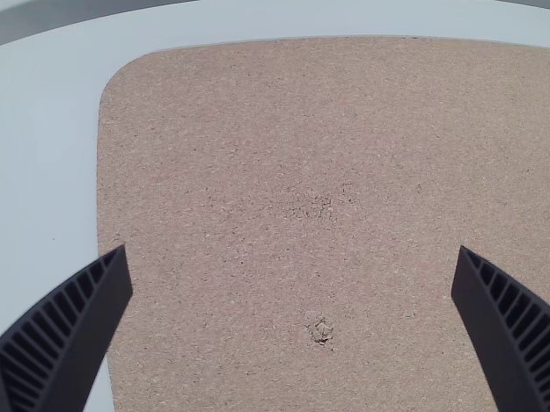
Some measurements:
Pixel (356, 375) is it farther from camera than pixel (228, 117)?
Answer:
no
